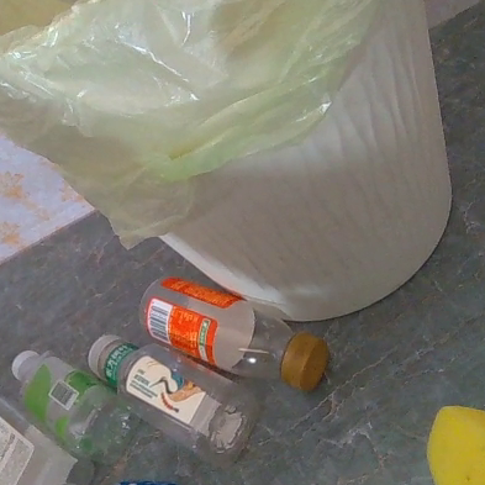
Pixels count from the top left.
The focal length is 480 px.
If a line-scan sensor read this frame column by column starting from the right edge, which would it capture first, the white cap @ [22, 362] or the bottle @ [211, 325]? Answer in JSON.
=> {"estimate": "the bottle"}
From the viewpoint of someone looking back toward the camera, is the bottle @ [211, 325] right of the white cap @ [22, 362]? Answer in JSON.
=> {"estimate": "no"}
